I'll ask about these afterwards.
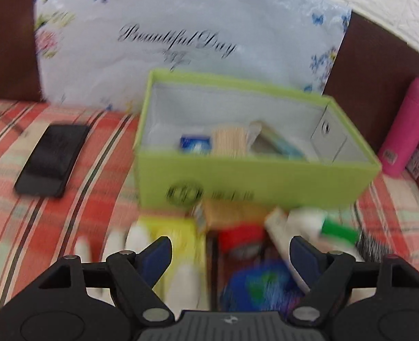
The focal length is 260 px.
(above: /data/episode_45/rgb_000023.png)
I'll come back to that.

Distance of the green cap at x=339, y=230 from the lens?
about 22.6 cm
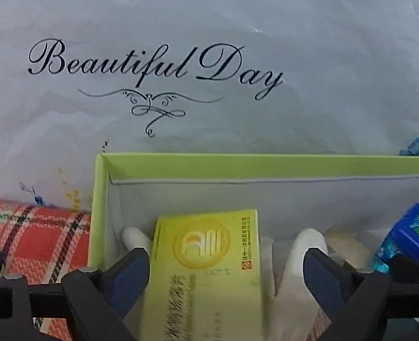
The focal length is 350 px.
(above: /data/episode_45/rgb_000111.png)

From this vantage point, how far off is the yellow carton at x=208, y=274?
about 18.5 cm
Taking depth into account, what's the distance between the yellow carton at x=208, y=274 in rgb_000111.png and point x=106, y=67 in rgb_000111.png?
about 14.4 cm
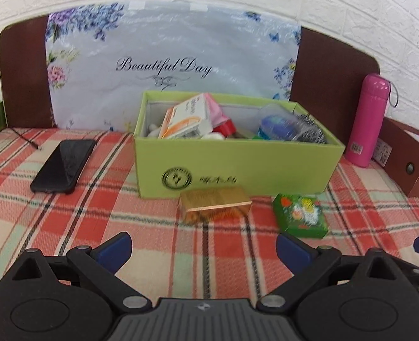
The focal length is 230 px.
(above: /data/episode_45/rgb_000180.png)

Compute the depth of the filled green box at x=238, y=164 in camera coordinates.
about 27.5 cm
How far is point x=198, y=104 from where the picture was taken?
about 31.6 cm
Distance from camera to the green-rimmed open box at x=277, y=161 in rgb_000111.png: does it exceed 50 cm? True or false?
false
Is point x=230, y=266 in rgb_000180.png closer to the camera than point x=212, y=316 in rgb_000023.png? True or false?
false
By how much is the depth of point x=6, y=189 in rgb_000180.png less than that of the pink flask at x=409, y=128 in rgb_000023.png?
9.1 cm
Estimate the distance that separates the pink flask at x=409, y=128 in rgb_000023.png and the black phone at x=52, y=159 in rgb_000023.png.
about 55.6 cm
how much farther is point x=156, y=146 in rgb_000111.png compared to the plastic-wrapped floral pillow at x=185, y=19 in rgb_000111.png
about 5.8 cm
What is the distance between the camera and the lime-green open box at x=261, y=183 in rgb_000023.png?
about 24.9 cm
